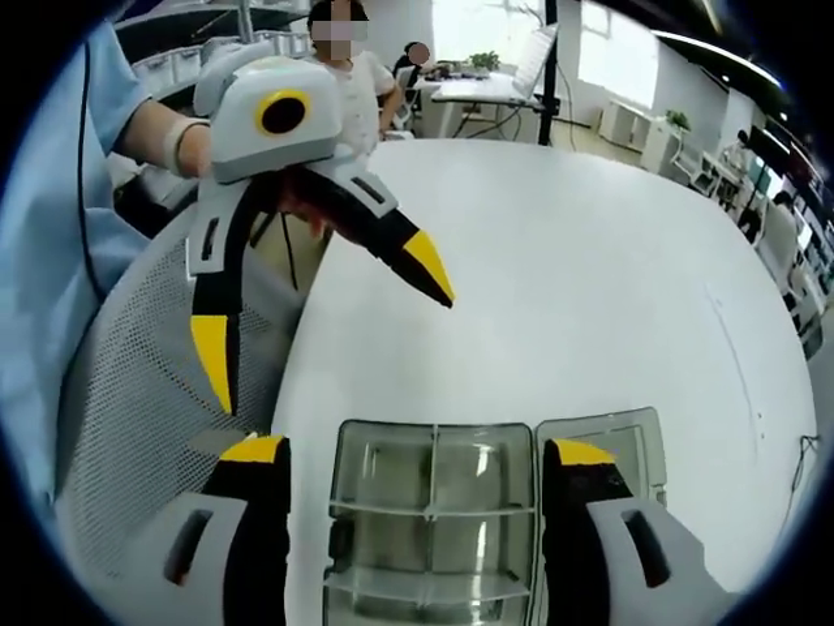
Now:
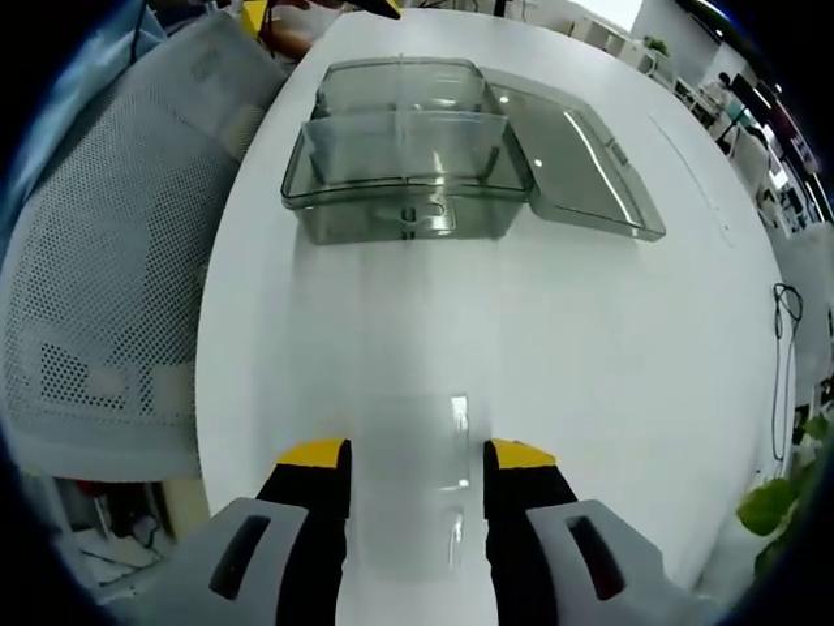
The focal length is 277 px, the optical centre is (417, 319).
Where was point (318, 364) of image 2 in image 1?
out of view
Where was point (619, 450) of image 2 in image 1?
out of view
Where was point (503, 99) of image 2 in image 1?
hidden
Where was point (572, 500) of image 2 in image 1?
on the gripper
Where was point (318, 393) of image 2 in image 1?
out of view
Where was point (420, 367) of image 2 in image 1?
out of view
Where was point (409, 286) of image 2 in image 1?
out of view
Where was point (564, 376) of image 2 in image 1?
out of view
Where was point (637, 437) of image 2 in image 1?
out of view
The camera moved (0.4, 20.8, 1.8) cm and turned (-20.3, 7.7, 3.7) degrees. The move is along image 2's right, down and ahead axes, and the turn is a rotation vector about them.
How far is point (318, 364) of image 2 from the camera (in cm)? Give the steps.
In image 1: out of view, so can't triangulate
Estimated depth ≈ 13.0 cm
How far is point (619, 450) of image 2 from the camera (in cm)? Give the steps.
In image 1: out of view, so can't triangulate
Estimated depth ≈ 11.8 cm
